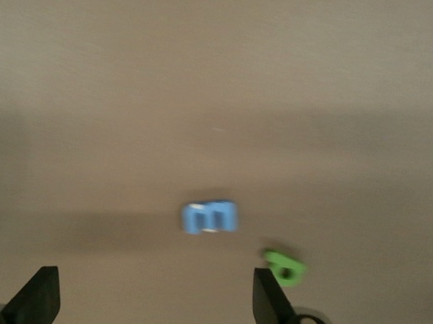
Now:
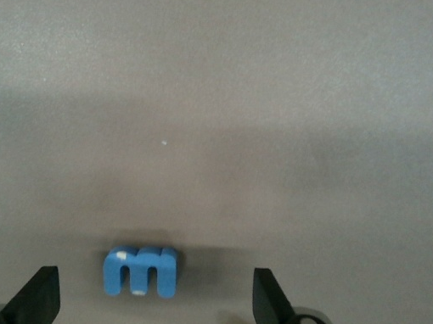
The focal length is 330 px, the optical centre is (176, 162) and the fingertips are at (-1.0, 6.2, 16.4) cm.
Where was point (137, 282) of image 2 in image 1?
[209, 223]
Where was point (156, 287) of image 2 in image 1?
[223, 225]
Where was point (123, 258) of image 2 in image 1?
[196, 207]
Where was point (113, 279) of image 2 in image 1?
[190, 223]
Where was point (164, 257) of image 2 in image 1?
[226, 204]
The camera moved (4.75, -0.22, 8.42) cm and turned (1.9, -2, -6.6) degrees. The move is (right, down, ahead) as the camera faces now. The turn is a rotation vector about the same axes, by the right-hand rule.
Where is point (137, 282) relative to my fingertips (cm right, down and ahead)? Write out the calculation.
In image 1: (209, 223)
Lens distortion: small
With the camera's turn undone = (209, 223) rotated by (-1.9, 2, 6.6) degrees = (213, 239)
Shift in x = 213 - 137 = 76 px
Pixels from centre = 213 - 176 = 37 px
Depth = (focal length * move right - pixels from centre * move ahead) / shift = (330 * 4.75 - 37 * 8.42) / 76 = (1567.5 - 311.54) / 76 = 1255.96 / 76 = 16.5 cm
Right of the camera = (x - centre x) * depth / focal length = (137 - 176) * 16.5 / 330 = -1.9 cm
Down from the camera = (y - centre y) * depth / focal length = (282 - 162) * 16.5 / 330 = 6.0 cm
From the fingertips = (right, down, depth) - fingertips = (-1.9, 6.0, 16.5) - (-1.0, 6.2, 16.4) = (-0.9, -0.2, 0.1) cm
Between the fingers? yes
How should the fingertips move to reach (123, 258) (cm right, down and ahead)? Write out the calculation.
In image 1: (196, 207)
Lens distortion: small
With the camera's turn undone = (196, 207) rotated by (-1.9, 2, 6.6) degrees = (202, 221)
Shift in x = 202 - 123 = 79 px
Pixels from centre = 202 - 176 = 26 px
Depth = (focal length * move right - pixels from centre * move ahead) / shift = (330 * 4.75 - 26 * 8.42) / 79 = (1567.5 - 218.92) / 79 = 1348.58 / 79 = 17.1 cm
Right of the camera = (x - centre x) * depth / focal length = (123 - 176) * 17.1 / 330 = -2.7 cm
Down from the camera = (y - centre y) * depth / focal length = (258 - 162) * 17.1 / 330 = 5.0 cm
From the fingertips = (right, down, depth) - fingertips = (-2.7, 5.0, 17.1) - (-1.0, 6.2, 16.4) = (-1.7, -1.2, 0.7) cm
Between the fingers? maybe
